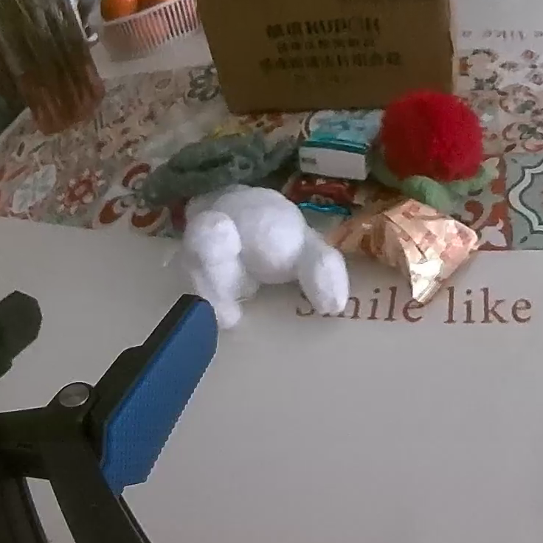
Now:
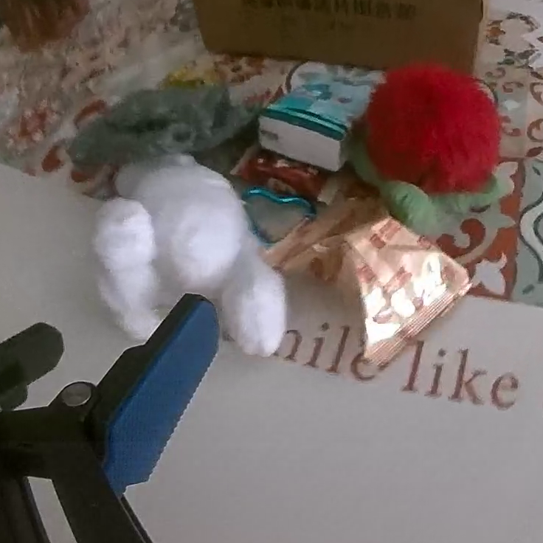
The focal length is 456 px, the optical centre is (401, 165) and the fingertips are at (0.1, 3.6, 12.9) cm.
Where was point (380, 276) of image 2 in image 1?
[414, 237]
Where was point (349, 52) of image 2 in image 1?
[352, 97]
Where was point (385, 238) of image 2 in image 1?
[413, 212]
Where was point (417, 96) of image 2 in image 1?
[418, 114]
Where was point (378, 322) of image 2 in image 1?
[418, 269]
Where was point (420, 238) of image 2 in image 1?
[438, 211]
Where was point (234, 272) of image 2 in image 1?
[304, 254]
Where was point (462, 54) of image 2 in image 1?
[442, 86]
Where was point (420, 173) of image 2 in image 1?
[429, 170]
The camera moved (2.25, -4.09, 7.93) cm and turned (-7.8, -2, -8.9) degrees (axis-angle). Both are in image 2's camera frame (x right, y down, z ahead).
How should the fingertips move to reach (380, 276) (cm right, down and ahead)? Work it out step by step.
Match in image 1: (414, 237)
Lens distortion: small
With the camera's turn undone = (414, 237) rotated by (7.8, 2, 8.9) degrees = (423, 177)
Parallax in y = 177 - 276 = -99 px
Pixels from centre = 177 - 165 = 12 px
Depth = (focal length * move down - pixels from centre * move ahead) / parallax = (456 * (-4.09) - 12 * 7.93) / (-99) = (-1865.04 - 95.16) / (-99) = -1960.2 / (-99) = 19.8 cm
Right of the camera: about -0.9 cm
Down from the camera: about 5.0 cm
Offset = (right, down, depth) - fingertips = (-0.9, 5.0, 19.8) - (0.1, 3.6, 12.9) = (-1.0, 1.4, 6.9) cm
Between the fingers? no
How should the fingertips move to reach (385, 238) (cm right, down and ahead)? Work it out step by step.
Match in image 1: (413, 212)
Lens distortion: small
With the camera's turn undone = (413, 212) rotated by (7.8, 2, 8.9) degrees = (426, 153)
Parallax in y = 153 - 238 = -85 px
Pixels from centre = 153 - 165 = -12 px
Depth = (focal length * move down - pixels from centre * move ahead) / parallax = (456 * (-4.09) - (-12) * 7.93) / (-85) = (-1865.04 - (-95.16)) / (-85) = -1769.88 / (-85) = 20.8 cm
Right of the camera = (x - centre x) * depth / focal length = (385 - 401) * 20.8 / 456 = -0.7 cm
Down from the camera = (y - centre y) * depth / focal length = (238 - 165) * 20.8 / 456 = 3.3 cm
Offset = (right, down, depth) - fingertips = (-0.7, 3.3, 20.8) - (0.1, 3.6, 12.9) = (-0.8, -0.3, 7.9) cm
Between the fingers? no
